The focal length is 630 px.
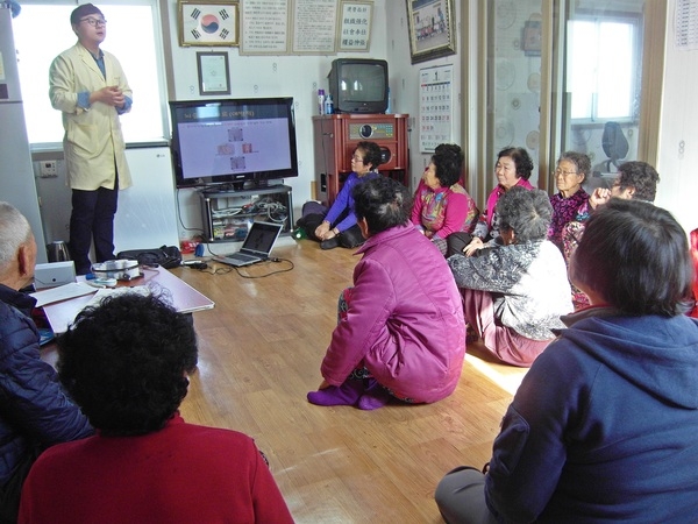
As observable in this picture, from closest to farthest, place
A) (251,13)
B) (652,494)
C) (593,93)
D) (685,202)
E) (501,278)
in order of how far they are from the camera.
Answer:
(652,494) < (501,278) < (685,202) < (593,93) < (251,13)

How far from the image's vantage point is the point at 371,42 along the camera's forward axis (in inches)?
232

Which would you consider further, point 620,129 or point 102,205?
point 102,205

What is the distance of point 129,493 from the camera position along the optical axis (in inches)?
33.0

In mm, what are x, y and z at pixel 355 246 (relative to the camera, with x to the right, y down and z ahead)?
(52, -128, 5176)

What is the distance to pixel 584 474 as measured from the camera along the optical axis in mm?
1092

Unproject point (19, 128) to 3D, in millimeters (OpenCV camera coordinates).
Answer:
(-2094, -846, 4027)

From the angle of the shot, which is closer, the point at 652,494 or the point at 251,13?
the point at 652,494

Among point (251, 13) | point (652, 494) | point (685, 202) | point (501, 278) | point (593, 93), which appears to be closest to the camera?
point (652, 494)

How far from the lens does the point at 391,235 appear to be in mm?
2232

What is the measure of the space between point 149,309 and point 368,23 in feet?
17.5

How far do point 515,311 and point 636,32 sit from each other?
1.80 meters

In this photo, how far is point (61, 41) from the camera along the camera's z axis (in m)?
4.90

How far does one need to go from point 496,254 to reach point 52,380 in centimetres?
176

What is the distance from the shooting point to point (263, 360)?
2865 mm

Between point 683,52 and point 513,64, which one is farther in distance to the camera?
point 513,64

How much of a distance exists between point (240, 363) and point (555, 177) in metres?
2.14

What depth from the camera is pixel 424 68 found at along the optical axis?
5324mm

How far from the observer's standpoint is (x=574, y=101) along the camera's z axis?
3.92m

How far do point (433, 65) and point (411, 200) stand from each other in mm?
3188

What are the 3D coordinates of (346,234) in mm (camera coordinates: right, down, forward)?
(-24, -222, 5145)

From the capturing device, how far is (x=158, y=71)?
5.28 meters

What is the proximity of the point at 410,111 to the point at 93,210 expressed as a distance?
2.85 meters
